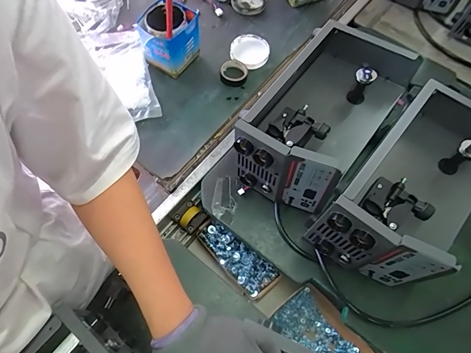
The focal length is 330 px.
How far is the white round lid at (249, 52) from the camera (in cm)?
75.1
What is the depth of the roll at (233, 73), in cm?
72.9
